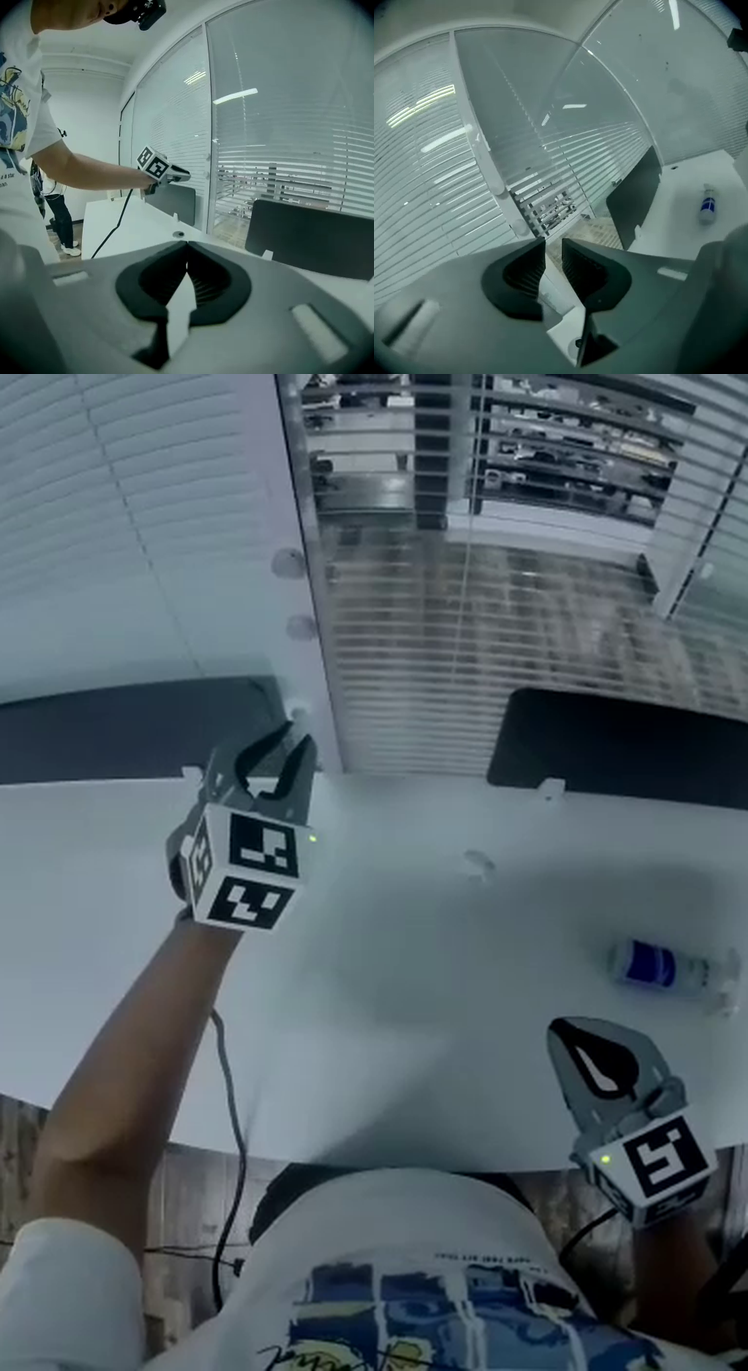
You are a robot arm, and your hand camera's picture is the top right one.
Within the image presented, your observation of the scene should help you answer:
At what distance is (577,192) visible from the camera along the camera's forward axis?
1.053 ft

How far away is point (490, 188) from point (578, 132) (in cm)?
33.1

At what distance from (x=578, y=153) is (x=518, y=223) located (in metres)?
0.272

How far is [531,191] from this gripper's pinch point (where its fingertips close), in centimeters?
16.6

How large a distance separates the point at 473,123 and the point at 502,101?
11.9 centimetres

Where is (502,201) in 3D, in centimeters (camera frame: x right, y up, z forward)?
(-11.7, -3.1, 20.4)

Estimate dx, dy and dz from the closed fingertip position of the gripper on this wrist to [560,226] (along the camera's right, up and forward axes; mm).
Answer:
(0, -51, 164)

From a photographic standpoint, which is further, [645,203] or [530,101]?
[645,203]

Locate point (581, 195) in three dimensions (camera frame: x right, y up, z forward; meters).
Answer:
(0.060, -0.025, 0.324)

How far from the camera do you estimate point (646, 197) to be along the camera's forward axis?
0.483m

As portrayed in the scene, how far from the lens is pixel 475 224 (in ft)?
0.632

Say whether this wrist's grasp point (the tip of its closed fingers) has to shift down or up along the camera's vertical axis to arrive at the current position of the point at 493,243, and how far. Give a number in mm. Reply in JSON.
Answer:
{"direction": "down", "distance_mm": 77}

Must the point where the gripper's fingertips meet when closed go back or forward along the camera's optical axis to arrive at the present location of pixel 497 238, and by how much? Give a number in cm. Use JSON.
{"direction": "forward", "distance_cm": 10.2}

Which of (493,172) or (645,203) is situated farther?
(645,203)

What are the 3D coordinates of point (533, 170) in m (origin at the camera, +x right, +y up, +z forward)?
(-0.068, 0.043, 0.266)

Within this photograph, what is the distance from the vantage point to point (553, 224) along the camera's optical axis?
266 millimetres

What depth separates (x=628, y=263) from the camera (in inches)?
2.03

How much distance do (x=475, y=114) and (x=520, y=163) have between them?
0.575ft

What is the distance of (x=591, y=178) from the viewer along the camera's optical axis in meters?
0.356

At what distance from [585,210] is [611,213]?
88 millimetres

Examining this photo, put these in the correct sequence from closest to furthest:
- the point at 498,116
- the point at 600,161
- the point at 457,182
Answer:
the point at 457,182 < the point at 498,116 < the point at 600,161

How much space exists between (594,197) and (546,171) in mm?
177

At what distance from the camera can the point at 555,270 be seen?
9.31 inches

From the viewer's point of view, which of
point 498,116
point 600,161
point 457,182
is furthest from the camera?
point 600,161

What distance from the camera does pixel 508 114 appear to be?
0.813 ft

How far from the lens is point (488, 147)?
0.210 metres
